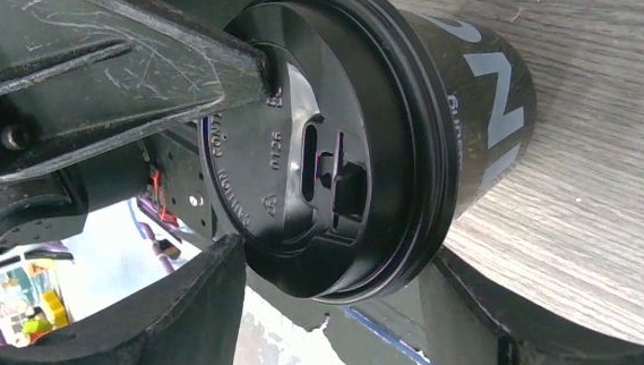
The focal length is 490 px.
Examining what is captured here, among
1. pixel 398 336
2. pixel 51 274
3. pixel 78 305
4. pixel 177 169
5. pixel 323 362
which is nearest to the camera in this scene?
pixel 398 336

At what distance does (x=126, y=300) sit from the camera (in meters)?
0.10

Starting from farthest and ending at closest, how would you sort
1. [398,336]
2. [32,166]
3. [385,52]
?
[398,336]
[32,166]
[385,52]

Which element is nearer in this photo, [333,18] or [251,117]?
[333,18]

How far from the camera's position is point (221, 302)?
0.12 meters

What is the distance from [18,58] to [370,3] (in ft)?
0.30

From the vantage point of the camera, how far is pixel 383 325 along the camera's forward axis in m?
0.28

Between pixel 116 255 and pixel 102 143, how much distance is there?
474 mm

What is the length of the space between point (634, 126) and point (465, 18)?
0.07m

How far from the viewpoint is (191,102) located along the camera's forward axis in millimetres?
135

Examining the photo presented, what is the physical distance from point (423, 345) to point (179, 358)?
0.20 meters

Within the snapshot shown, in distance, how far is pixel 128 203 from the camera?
49.0 centimetres

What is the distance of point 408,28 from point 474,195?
5.5 cm

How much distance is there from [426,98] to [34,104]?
0.352 ft

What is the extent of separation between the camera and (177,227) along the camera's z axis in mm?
426

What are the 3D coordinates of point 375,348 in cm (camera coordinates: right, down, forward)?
(3.2, 9.9, 28.9)

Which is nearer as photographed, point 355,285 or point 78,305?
point 355,285

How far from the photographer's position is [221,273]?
0.390 feet

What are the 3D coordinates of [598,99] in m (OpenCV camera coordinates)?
(0.097, -0.029, 0.167)

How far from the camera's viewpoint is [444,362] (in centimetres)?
11.3

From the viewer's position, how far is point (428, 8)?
0.663 ft

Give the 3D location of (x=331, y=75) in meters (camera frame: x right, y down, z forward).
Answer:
(0.002, -0.025, 0.113)

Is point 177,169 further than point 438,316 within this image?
Yes
